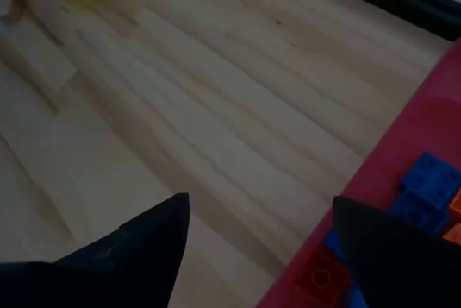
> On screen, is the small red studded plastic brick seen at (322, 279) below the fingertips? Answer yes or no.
yes
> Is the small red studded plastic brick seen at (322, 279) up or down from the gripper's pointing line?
down
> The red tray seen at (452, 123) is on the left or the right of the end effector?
right
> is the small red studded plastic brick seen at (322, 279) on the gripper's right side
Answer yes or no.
yes
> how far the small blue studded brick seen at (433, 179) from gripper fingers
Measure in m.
0.169 m
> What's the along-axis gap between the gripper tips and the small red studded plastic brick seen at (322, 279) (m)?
0.072 m
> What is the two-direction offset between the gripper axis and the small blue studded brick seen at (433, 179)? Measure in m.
0.136 m right; 0.034 m down
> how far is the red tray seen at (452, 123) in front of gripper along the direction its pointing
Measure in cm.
13.2 cm
